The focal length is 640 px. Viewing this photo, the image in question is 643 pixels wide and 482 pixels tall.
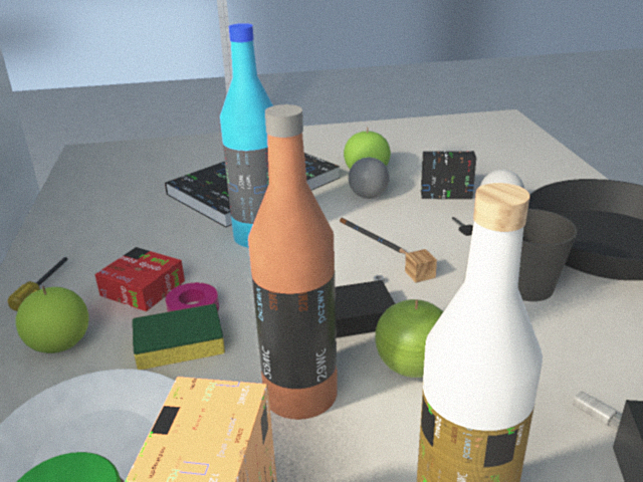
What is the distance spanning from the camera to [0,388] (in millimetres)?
681

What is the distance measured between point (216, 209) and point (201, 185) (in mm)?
97

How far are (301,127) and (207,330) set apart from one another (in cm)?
29.5

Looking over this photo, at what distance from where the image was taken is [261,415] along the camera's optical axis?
423mm

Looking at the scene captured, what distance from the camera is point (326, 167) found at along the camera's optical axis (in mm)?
1108

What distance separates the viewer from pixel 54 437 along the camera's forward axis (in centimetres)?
61.3

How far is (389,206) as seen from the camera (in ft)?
3.356

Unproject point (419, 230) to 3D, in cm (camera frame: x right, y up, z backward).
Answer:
(14.5, 1.6, -95.2)

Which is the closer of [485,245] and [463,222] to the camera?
[485,245]

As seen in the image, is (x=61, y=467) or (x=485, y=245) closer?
(x=485, y=245)

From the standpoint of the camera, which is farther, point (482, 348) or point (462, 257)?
point (462, 257)

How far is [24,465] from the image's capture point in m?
0.582

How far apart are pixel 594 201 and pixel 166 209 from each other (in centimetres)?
67.0

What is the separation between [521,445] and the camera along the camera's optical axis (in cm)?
43.6

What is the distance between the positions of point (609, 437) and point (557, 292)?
0.780 ft

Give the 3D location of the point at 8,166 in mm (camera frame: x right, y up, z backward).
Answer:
(-576, 138, -1182)

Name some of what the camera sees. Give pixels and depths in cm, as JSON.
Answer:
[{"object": "ball", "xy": [369, 178], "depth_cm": 100.6}, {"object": "block", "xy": [420, 265], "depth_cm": 82.0}, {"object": "plug", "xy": [597, 409], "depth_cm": 61.5}, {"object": "sponge", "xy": [177, 336], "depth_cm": 70.3}]

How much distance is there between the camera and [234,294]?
2.690 feet
